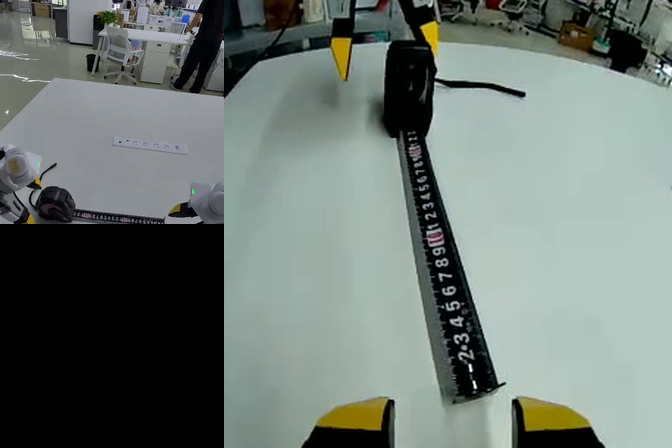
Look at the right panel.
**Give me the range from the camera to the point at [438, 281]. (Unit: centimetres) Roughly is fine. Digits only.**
18

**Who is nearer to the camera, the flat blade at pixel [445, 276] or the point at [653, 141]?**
flat blade at pixel [445, 276]

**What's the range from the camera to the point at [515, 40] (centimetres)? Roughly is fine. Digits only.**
337

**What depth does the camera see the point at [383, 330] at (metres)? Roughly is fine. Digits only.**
0.16

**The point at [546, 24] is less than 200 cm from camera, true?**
No.

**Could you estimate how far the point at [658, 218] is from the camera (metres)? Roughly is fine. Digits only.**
0.26

